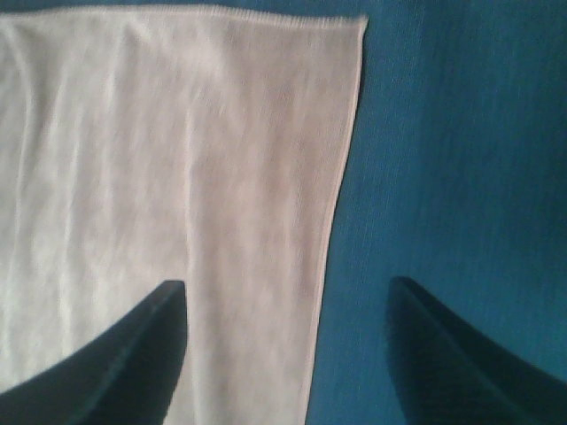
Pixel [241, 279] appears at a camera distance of 30 centimeters.
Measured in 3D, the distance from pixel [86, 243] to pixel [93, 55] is 14 centimeters.
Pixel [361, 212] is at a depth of 27 centimeters.
